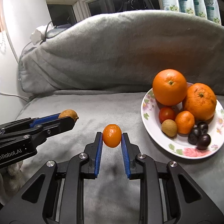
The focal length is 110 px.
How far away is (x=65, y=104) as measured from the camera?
0.952 ft

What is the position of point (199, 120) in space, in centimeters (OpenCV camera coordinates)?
(15.1, 1.6, 13.7)

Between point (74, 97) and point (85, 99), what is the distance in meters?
0.046

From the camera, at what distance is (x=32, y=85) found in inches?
12.70

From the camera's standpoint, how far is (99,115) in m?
0.230

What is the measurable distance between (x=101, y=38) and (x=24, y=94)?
0.427 m

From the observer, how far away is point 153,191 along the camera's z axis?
4.5 cm

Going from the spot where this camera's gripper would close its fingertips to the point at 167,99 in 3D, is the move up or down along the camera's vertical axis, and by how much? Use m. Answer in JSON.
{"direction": "up", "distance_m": 0.051}

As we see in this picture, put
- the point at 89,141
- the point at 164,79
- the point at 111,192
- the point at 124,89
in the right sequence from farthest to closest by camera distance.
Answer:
the point at 124,89, the point at 89,141, the point at 164,79, the point at 111,192

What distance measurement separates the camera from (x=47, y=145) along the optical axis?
0.200 metres

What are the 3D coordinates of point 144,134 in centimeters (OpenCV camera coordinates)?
(5.6, 3.9, 17.6)

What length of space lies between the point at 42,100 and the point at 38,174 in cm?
38.3

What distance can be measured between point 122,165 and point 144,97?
0.127 m

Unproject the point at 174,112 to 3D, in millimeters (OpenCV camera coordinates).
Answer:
(107, 2, 159)

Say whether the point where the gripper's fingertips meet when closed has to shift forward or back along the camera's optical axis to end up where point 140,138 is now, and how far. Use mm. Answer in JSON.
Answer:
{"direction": "forward", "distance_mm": 43}

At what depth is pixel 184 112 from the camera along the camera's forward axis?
0.464 ft

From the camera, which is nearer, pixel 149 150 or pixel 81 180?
pixel 81 180

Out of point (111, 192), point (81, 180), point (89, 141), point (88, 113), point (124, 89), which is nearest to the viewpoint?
point (81, 180)

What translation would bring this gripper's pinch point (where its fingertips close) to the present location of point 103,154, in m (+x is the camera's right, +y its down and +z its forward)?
(-0.012, 0.038, 0.036)

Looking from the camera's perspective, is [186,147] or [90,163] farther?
[186,147]

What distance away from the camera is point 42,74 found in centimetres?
30.5

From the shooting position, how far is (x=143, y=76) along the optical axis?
21.8cm

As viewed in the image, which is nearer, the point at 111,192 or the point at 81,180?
the point at 81,180

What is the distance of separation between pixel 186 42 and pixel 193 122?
0.154 m

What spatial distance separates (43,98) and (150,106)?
15.14 inches

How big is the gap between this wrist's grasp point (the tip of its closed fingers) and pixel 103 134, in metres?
0.014

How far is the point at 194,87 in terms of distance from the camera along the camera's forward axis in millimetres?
141
